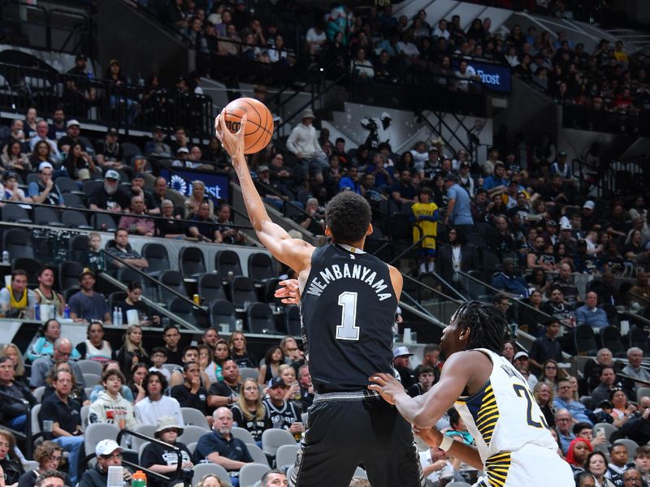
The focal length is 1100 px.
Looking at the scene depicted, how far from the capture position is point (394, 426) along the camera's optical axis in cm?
527

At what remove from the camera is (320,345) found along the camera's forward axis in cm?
534

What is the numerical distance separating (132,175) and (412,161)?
7.13m

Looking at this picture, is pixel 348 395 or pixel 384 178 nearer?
pixel 348 395

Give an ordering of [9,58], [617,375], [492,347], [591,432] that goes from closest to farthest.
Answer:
[492,347] → [591,432] → [617,375] → [9,58]

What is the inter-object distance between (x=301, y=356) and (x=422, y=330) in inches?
131

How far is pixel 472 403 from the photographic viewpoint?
194 inches

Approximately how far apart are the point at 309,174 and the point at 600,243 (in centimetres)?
638

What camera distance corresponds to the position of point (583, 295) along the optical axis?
794 inches

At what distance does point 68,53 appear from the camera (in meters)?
22.8

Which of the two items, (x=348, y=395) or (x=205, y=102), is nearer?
(x=348, y=395)

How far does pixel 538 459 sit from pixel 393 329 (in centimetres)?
106

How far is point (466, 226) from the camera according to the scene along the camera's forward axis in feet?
66.0

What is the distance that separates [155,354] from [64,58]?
11.9 metres

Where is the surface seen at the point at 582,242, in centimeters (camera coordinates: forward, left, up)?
(2181, -509, 2)

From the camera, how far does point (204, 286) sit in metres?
16.0

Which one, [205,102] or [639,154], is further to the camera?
[639,154]

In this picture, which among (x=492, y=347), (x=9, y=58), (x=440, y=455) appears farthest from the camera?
(x=9, y=58)

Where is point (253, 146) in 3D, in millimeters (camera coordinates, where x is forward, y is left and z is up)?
(6445, 420, 567)

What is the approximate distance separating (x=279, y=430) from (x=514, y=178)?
13.4 meters

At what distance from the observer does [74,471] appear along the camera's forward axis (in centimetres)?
1020

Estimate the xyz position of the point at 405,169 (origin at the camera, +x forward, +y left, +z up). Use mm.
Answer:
(22938, -1679, 1544)

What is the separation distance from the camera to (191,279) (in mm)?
16453
